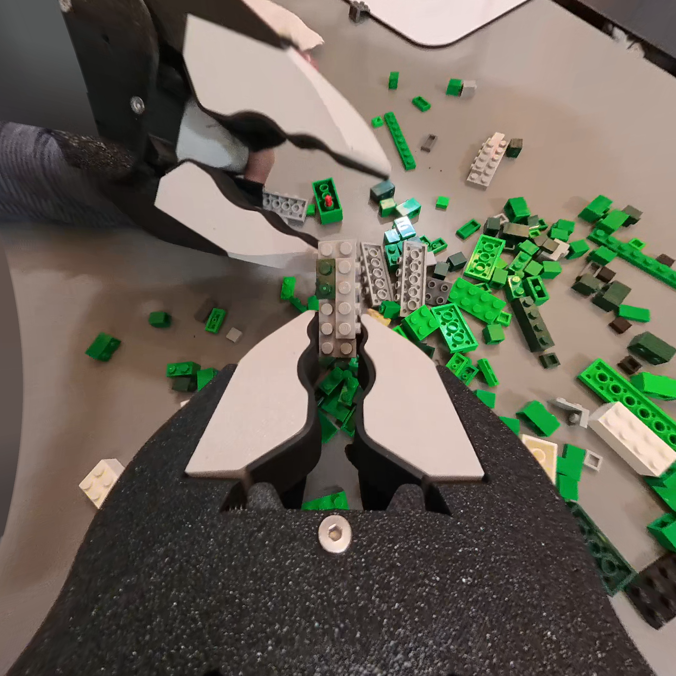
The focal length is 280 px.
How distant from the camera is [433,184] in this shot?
0.710 feet

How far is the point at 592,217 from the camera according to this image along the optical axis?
0.19m

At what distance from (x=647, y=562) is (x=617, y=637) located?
0.15 metres

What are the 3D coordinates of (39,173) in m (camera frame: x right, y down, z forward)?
(-0.195, -0.108, 0.186)

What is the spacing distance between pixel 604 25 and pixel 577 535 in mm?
452

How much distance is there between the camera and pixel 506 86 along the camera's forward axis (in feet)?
0.81

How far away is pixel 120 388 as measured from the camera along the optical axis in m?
0.18

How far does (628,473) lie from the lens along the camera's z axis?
14.4cm

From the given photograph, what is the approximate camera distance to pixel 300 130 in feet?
0.36

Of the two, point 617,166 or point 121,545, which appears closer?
point 121,545

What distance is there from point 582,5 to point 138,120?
0.43m

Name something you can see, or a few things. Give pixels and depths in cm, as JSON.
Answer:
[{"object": "grey-beige bench", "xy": [110, 278], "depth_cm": 20.8}, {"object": "red stud", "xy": [327, 200], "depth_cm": 19.9}, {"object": "loose bricks", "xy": [475, 292], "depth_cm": 17.4}]

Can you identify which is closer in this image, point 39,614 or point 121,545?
point 121,545

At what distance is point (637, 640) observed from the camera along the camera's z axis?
122 millimetres

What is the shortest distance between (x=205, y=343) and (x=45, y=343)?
11.4 cm

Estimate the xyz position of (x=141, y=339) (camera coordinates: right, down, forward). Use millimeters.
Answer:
(-131, 1, 190)

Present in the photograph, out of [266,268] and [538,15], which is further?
[538,15]

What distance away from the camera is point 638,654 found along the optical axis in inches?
1.61
